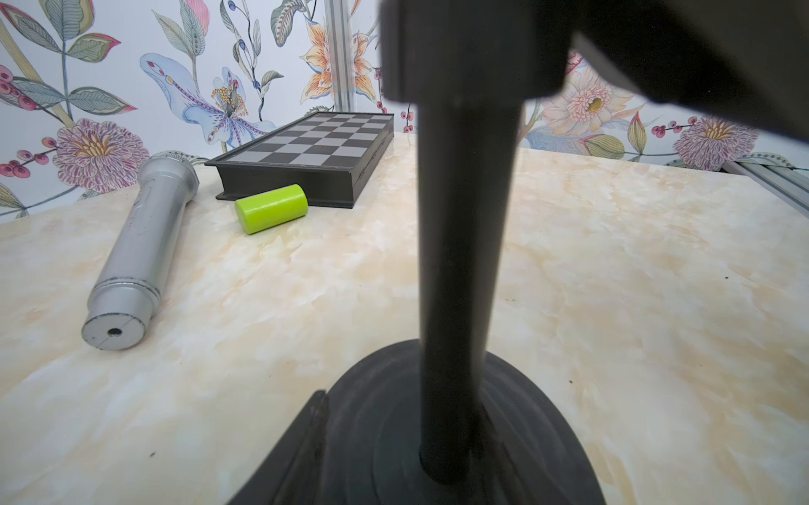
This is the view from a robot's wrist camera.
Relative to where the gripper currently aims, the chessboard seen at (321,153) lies 3.7 inches left and 1.1 inches up.
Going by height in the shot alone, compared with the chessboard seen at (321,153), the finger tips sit lower.
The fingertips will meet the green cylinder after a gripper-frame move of 4.4 inches left, 0.1 inches up and 7.3 inches forward.
